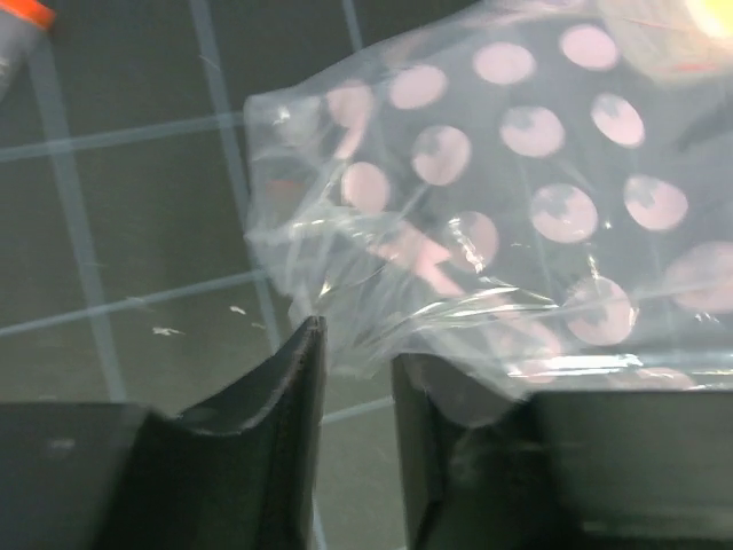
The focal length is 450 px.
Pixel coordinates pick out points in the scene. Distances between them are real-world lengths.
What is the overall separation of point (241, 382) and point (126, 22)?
304mm

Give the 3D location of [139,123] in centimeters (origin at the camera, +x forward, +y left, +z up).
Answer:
(29.3, 15.0, 10.1)

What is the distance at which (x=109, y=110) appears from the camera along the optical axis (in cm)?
28.9

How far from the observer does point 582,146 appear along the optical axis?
334 mm

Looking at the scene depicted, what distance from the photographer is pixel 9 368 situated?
0.272 m

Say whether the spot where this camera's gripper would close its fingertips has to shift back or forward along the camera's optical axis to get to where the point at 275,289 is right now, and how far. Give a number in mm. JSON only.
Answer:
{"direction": "forward", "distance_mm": 157}

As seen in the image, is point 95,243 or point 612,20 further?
point 612,20

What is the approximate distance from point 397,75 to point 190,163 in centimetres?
16.0

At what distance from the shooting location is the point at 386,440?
0.319 m

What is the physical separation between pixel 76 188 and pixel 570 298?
1.119 feet

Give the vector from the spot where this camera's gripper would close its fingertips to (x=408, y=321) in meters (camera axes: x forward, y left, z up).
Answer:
(0.162, -0.031, -0.012)

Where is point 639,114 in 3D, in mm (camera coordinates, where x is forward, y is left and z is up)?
(344, -210, 126)

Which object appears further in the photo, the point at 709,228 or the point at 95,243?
the point at 709,228

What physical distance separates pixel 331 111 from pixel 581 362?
252 millimetres

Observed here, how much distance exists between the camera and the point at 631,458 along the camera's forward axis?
0.103 ft

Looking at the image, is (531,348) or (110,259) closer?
(110,259)

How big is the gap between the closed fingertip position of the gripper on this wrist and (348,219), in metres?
0.174

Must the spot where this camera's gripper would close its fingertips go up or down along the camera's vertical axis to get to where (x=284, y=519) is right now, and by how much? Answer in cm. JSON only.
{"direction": "down", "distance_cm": 2.5}

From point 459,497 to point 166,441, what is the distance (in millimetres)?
40

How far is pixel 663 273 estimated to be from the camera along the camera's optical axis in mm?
329

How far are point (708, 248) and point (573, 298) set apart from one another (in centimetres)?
11.5

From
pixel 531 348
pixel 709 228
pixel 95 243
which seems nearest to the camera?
pixel 95 243

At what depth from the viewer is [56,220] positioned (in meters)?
0.281

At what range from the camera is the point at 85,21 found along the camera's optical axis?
288 millimetres

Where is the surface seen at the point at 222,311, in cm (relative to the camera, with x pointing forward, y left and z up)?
(29.9, 9.6, -2.2)

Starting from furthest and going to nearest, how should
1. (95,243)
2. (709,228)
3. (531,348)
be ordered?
(709,228) → (531,348) → (95,243)

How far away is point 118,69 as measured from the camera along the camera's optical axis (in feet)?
0.956
